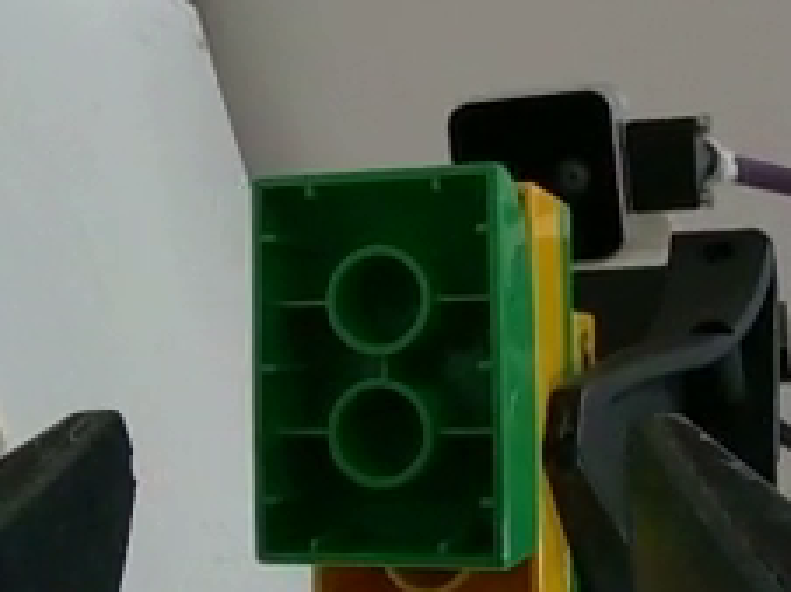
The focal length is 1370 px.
1. What's the green block's width in cm?
3.4 centimetres
2. Tell me the distance from the viewpoint to the green block. In cm, please.
16.7 centimetres
